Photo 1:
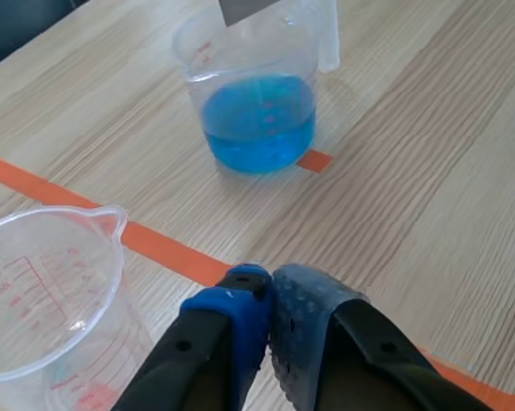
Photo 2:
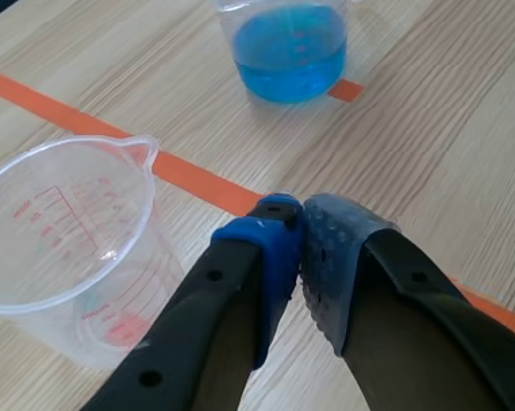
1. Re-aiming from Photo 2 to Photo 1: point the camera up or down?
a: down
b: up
b
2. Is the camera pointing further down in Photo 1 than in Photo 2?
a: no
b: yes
a
